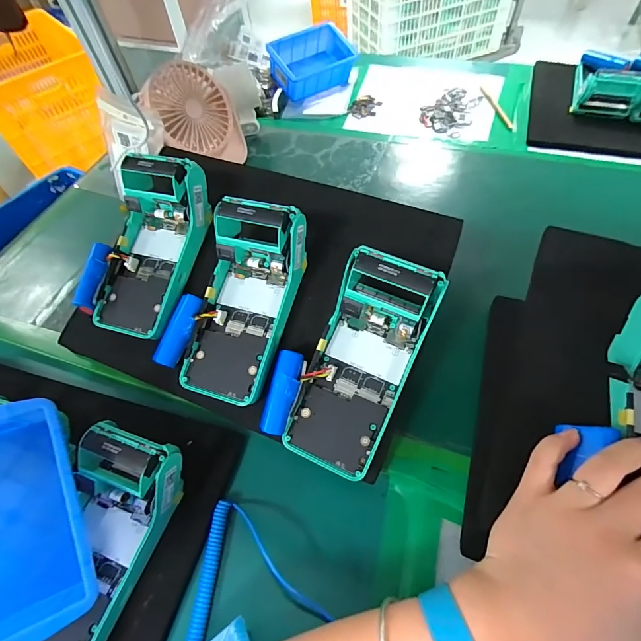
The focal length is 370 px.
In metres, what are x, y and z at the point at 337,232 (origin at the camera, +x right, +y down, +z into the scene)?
(0.016, -0.085, 0.362)

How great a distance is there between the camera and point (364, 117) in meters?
0.637

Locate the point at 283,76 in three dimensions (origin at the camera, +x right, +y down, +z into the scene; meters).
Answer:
(-0.064, -0.427, 0.652)

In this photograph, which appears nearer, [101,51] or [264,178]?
[264,178]

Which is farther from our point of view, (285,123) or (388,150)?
(285,123)

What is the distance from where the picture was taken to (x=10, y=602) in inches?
9.76

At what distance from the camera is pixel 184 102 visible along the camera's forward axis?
1.570 feet

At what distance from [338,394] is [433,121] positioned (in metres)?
0.518

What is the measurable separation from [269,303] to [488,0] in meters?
2.023

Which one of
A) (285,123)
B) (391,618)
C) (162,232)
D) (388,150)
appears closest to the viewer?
(391,618)

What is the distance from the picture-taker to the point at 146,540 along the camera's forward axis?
28.2cm

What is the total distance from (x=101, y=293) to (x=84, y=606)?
24.7 cm

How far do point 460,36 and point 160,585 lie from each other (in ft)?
7.248

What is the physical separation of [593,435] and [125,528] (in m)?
0.350

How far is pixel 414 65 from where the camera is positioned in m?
0.722

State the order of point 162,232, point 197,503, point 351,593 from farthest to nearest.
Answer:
point 162,232, point 197,503, point 351,593

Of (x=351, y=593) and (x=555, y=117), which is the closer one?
(x=351, y=593)

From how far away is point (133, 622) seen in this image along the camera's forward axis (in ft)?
0.896

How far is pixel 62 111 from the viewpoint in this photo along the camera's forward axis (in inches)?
53.39

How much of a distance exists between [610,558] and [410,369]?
0.160 m

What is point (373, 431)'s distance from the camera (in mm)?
294

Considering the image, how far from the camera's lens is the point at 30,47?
1614 mm

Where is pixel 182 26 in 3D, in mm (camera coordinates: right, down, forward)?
(-218, -466, 590)
